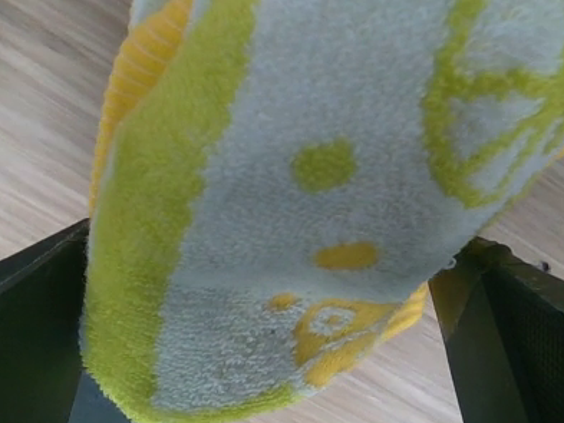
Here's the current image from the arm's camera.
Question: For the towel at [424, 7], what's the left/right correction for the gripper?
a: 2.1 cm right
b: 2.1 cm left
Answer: a

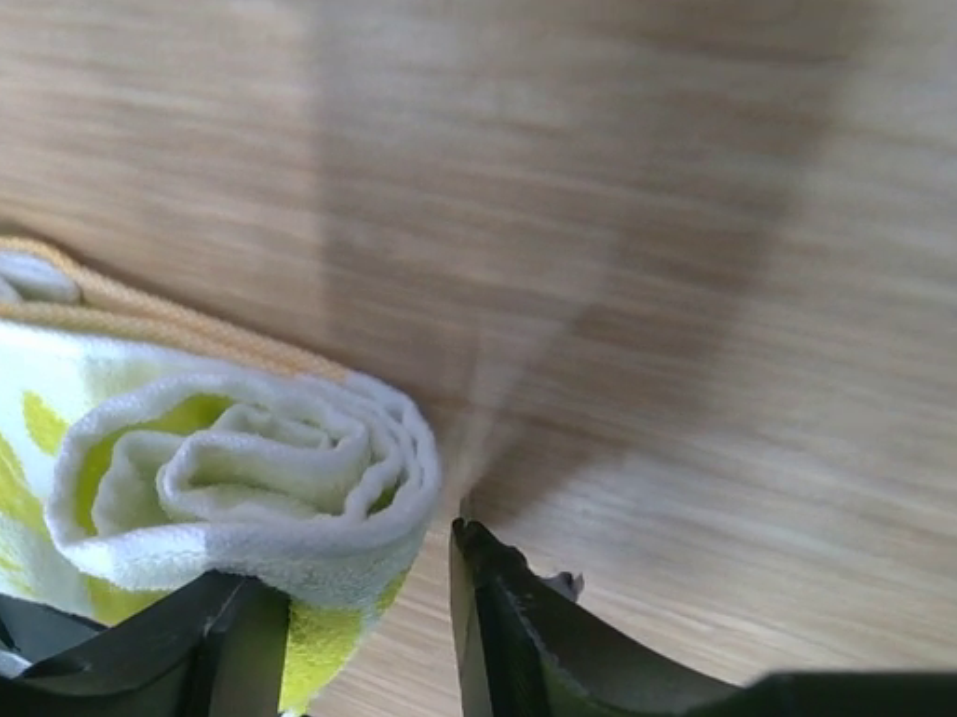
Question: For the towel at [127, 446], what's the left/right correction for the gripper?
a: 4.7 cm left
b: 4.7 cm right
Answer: a

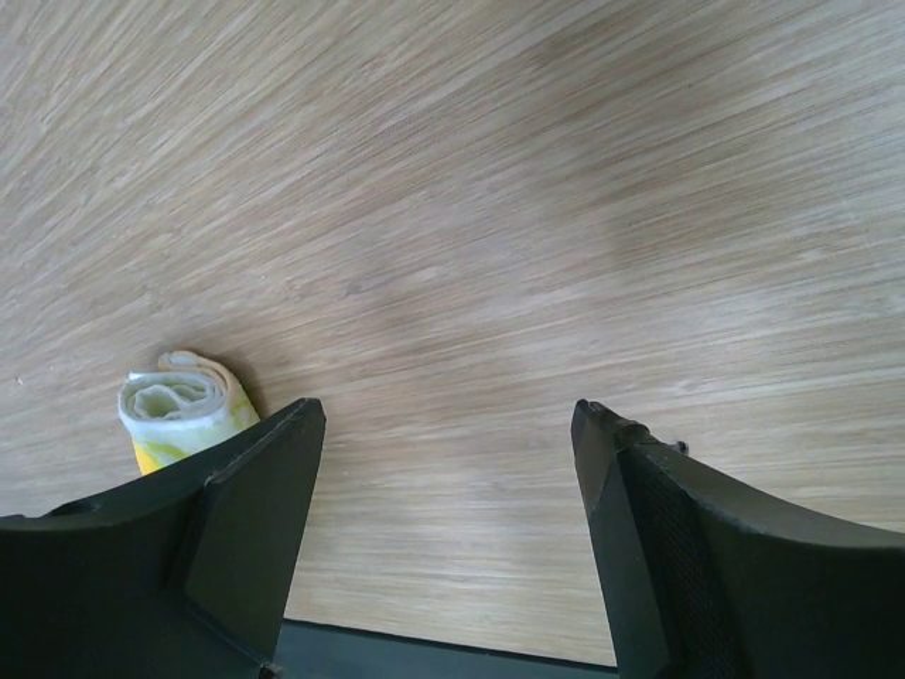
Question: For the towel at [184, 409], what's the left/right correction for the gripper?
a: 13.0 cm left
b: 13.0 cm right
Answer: a

